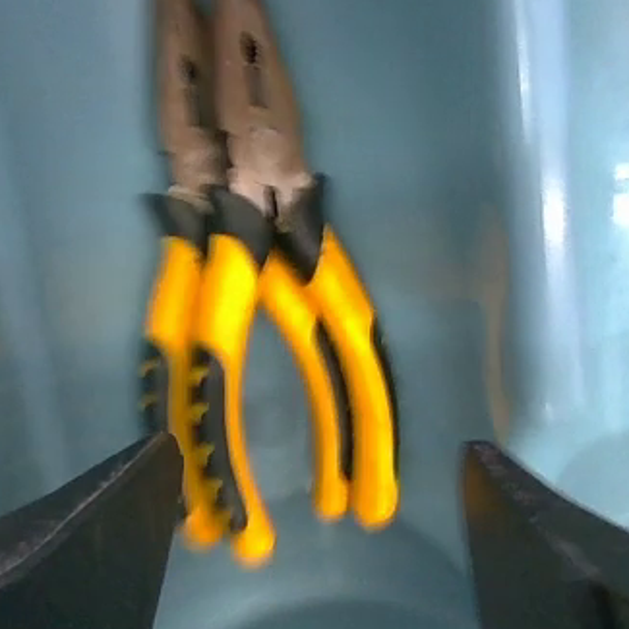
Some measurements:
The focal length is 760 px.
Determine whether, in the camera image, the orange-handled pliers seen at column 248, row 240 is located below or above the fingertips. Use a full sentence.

The orange-handled pliers seen at column 248, row 240 appears above the fingertips in the camera image.

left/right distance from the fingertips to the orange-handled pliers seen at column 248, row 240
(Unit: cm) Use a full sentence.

Seen from the wrist camera, the orange-handled pliers seen at column 248, row 240 is offset from the fingertips by 1.9cm to the left.

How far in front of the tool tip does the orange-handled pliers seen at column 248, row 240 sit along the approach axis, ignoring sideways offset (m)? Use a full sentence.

The orange-handled pliers seen at column 248, row 240 lies ahead of the gripper tips, along the gripper axis, by 0.062m.

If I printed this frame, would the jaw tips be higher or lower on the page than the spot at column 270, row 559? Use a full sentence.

The jaw tips are higher in the frame.

